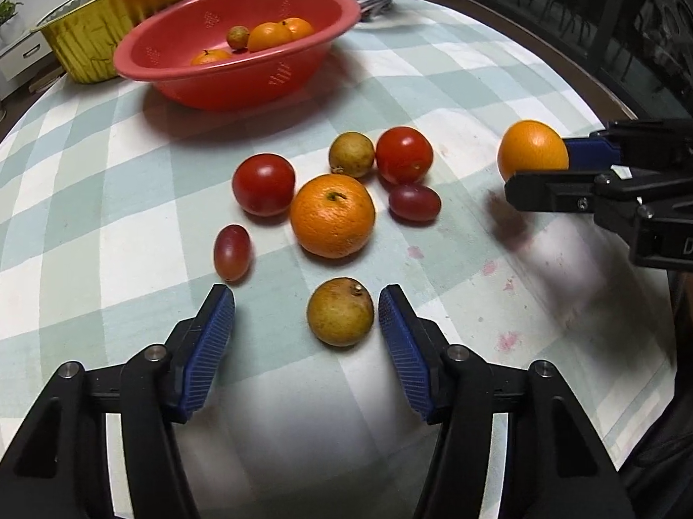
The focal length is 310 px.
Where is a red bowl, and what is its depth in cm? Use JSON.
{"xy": [158, 49], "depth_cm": 23.3}
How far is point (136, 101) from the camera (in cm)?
24.0
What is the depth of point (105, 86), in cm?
26.9
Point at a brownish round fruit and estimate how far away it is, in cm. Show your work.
Location: (341, 307)
Opposite edges: (316, 336), (364, 288)
Size in the image = sqrt((364 - 316)^2 + (336 - 288)^2) = 68 px
Physical size: about 2.5 cm
Depth = focal length * physical size / size in the image = 310 * 2.5 / 68 = 11.4 cm
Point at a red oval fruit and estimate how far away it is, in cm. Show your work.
Location: (263, 184)
Opposite edges: (263, 153), (263, 216)
Size in the image = 216 - 153 = 63 px
Physical size: about 3.0 cm
Depth = focal length * physical size / size in the image = 310 * 3.0 / 63 = 14.8 cm
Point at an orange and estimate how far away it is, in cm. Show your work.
Location: (333, 215)
Opposite edges: (292, 229), (372, 203)
Size in the image = sqrt((372 - 292)^2 + (229 - 203)^2) = 84 px
Physical size: about 3.6 cm
Depth = focal length * physical size / size in the image = 310 * 3.6 / 84 = 13.3 cm
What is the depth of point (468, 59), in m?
0.259
